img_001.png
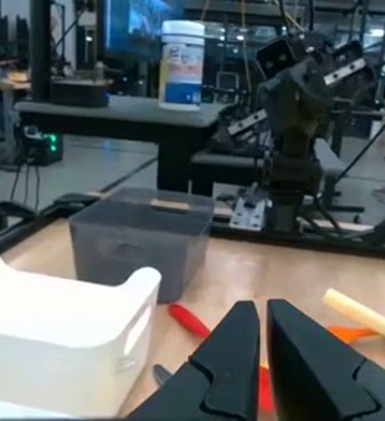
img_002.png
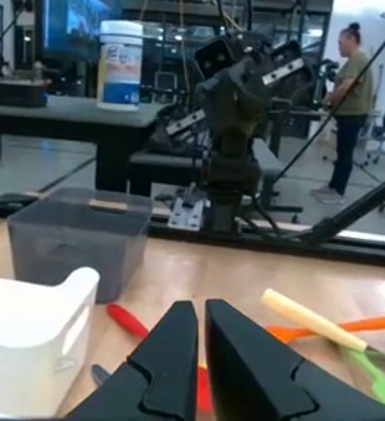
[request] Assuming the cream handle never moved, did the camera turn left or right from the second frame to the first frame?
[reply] left
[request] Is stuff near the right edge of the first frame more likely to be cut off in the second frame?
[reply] no
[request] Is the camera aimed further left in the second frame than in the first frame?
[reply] no
